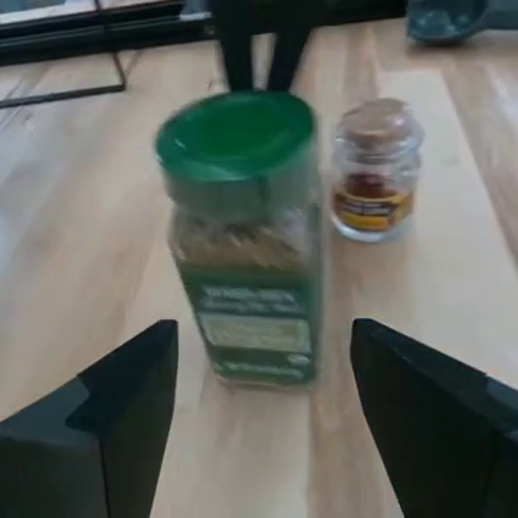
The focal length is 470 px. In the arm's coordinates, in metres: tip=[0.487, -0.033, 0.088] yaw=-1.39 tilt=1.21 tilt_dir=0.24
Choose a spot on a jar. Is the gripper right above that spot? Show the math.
Jar: at (241, 236)
Going straight down, the gripper lands at: (297, 488)
Gap right in the picture ~ -0.006 m
Gap up in the picture ~ 0.025 m
Picture right, in the arm's axes = (cos(yaw), sin(yaw)) = (cos(-1.39), sin(-1.39)) = (0.180, -0.984)
Picture up, in the arm's axes = (-sin(yaw), cos(yaw)) = (0.984, 0.180)
Move = gap right * picture right + gap up * picture up = -0.006 * (0.180, -0.984) + 0.025 * (0.984, 0.180) = (0.024, 0.010) m
Target = tip + move = (0.487, -0.033) + (0.024, 0.010) = (0.511, -0.023) m
Distance to move = sqrt(0.024**2 + 0.010**2) = 0.026 m
Lined up (within 0.02 m)? 0.026 >= 0.02, so no
